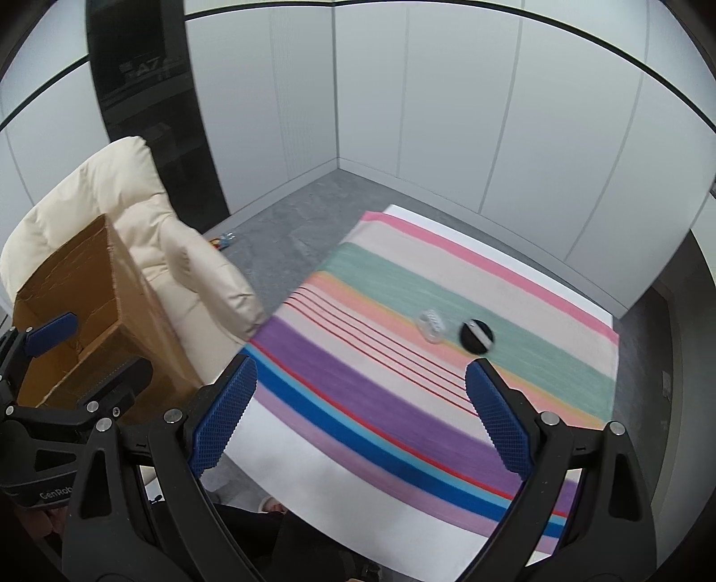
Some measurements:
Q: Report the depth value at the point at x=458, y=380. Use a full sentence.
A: From where the picture was taken, the point at x=458, y=380 is about 0.332 meters away.
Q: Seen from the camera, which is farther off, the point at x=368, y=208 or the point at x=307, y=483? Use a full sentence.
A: Measured from the camera, the farther of the point at x=368, y=208 and the point at x=307, y=483 is the point at x=368, y=208.
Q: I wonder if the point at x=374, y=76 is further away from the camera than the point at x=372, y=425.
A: yes
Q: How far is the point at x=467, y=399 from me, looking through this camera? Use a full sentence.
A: The picture puts the point at x=467, y=399 at a depth of 0.314 meters.
